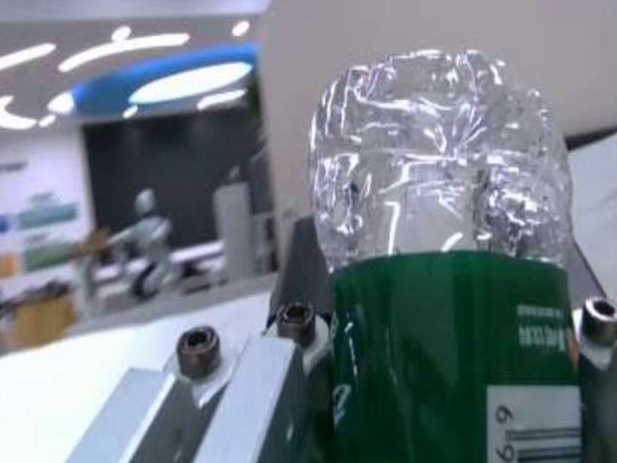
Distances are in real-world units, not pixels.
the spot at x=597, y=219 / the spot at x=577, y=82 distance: 1.5ft
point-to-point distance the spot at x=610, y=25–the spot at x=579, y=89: 0.6ft
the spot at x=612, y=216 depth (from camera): 3.4ft
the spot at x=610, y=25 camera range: 4.0ft
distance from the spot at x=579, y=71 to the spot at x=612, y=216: 1.5ft
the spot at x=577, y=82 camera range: 4.4ft
